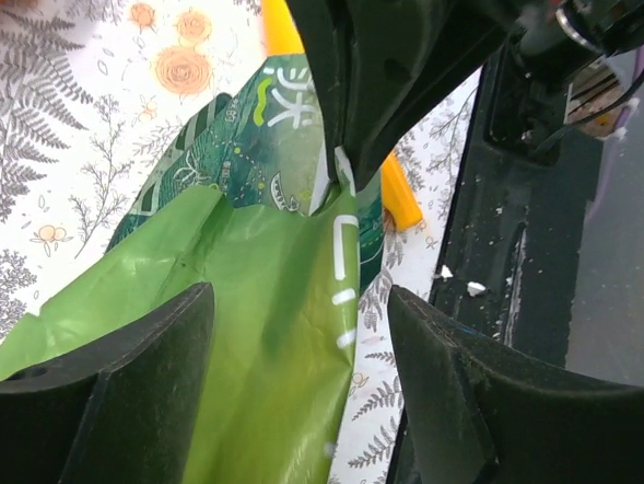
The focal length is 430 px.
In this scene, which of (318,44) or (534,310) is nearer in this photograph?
(318,44)

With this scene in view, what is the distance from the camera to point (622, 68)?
43.0cm

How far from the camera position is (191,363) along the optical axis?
122mm

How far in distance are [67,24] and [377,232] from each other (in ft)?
0.956

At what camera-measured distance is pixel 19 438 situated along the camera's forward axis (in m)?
0.050

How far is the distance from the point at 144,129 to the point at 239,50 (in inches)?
3.95

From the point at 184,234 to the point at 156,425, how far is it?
89 millimetres

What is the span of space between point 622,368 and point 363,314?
0.744 feet

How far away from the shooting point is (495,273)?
0.351 meters

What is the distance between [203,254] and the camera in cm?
16.9

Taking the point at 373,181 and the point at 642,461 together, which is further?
the point at 373,181

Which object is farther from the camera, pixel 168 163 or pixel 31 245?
pixel 31 245

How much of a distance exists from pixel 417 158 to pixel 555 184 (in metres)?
0.132

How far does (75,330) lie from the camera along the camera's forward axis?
5.64 inches

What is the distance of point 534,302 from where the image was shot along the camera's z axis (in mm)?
351

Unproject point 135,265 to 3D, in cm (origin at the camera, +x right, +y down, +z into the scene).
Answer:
(-7.1, 0.9, 16.0)

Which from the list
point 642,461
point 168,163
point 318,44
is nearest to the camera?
point 642,461

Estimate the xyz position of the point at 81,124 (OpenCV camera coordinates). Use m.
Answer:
(-0.171, -0.084, 0.296)

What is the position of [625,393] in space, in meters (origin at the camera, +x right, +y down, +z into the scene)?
(0.029, 0.015, 0.042)

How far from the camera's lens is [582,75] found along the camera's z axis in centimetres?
42.0

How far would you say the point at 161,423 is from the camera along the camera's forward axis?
96 millimetres

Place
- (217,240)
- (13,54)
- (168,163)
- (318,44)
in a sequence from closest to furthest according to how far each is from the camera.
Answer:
(318,44), (217,240), (168,163), (13,54)

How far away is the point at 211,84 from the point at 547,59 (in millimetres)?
281
